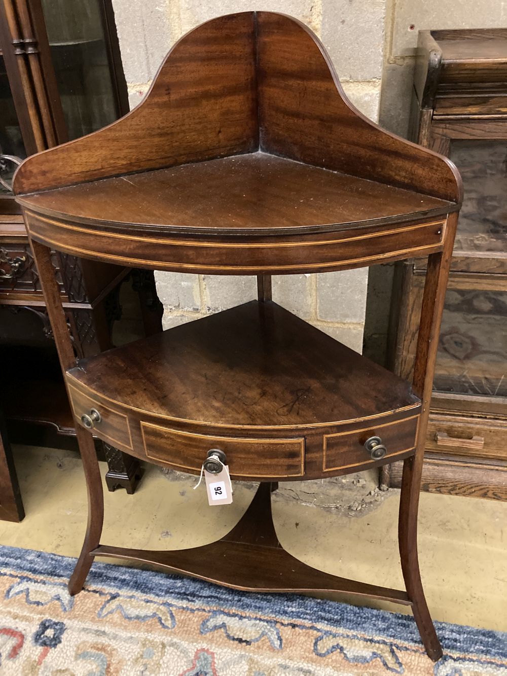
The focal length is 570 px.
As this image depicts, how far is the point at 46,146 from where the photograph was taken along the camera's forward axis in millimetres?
1338

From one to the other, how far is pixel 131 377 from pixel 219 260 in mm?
414

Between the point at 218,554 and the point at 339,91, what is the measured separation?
107cm

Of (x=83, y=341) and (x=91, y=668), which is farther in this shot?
(x=83, y=341)

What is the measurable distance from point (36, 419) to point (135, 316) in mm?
543

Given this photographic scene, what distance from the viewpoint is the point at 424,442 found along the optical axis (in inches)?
42.3

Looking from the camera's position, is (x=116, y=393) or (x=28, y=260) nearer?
(x=116, y=393)

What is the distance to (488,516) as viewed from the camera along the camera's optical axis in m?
1.60

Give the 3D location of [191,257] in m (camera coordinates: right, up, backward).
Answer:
(-0.09, 0.12, -0.86)

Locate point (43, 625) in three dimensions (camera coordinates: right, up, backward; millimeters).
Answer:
(-495, -676, -1338)

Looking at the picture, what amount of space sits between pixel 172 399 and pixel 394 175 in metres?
0.57

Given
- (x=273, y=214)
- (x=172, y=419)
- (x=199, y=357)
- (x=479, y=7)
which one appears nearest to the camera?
(x=273, y=214)

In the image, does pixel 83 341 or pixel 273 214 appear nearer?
pixel 273 214

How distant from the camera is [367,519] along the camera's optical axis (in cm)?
161

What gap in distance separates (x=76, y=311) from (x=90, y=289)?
0.08 m

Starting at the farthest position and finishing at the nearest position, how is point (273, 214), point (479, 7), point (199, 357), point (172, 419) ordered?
point (479, 7) > point (199, 357) > point (172, 419) > point (273, 214)

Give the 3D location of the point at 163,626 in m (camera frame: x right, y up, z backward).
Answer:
(-0.21, -0.67, -1.32)

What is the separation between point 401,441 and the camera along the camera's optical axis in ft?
3.47

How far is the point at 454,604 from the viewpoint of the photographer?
1.36 meters

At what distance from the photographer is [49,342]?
214 cm

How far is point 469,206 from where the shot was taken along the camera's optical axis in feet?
4.65

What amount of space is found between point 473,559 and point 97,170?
1.31 metres

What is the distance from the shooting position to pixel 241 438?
100cm
